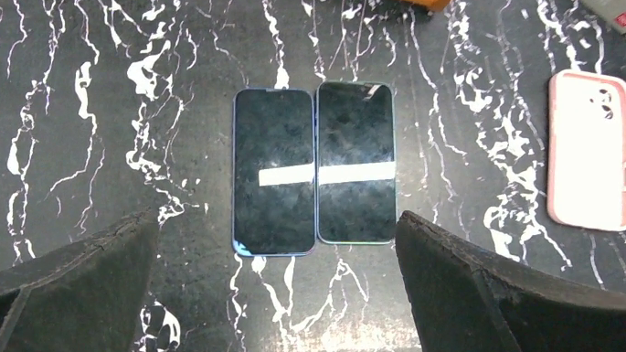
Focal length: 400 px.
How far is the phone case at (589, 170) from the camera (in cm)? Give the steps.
Actual size ≈ 15.3 cm
Edges: (589, 73), (589, 228)
Size in the image = 228 − 73 = 155 px
Depth = focal length × actual size / size in the image = 400 × 15.3 / 155 = 39.5 cm
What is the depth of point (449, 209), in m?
0.357
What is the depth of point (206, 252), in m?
0.333
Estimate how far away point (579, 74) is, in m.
0.384
